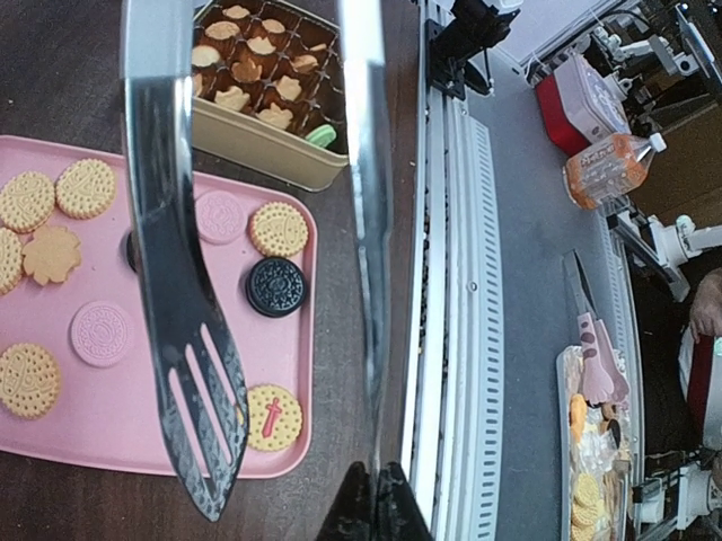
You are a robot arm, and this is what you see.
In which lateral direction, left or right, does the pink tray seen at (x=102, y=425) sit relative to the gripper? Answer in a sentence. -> To line up with the pink tray seen at (x=102, y=425), the gripper must shift left.
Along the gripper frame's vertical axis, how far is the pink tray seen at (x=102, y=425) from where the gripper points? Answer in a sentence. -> For the arm to point straight at the pink tray seen at (x=102, y=425), its up/down shift in the gripper's frame is 7.7 cm down.
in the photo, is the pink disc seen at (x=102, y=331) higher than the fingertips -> Yes.
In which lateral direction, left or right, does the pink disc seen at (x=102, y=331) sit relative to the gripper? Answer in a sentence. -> To line up with the pink disc seen at (x=102, y=331), the gripper must shift left.
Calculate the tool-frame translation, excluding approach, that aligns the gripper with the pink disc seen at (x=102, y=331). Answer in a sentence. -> To center the pink disc seen at (x=102, y=331) on the tool axis, the gripper moves 18.0 cm left and 2.9 cm down.
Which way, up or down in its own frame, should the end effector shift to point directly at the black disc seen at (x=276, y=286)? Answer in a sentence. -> To aim directly at the black disc seen at (x=276, y=286), the end effector must shift, in its own frame, down.
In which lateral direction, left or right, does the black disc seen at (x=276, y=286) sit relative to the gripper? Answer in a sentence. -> To line up with the black disc seen at (x=276, y=286), the gripper must shift left.
